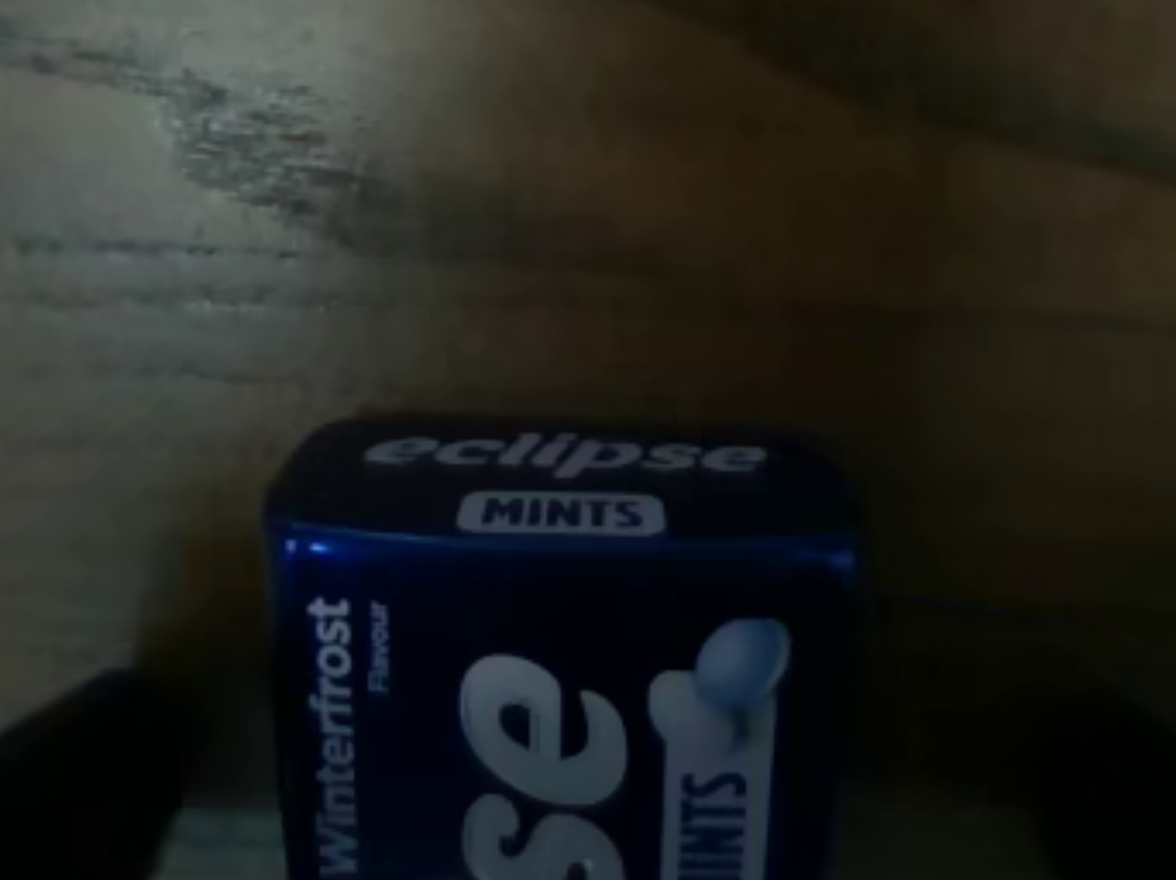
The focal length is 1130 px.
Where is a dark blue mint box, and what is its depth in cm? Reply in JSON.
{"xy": [565, 589], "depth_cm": 7.1}
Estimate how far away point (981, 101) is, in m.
0.087
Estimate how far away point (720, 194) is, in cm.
8.8
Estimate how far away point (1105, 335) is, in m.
0.091
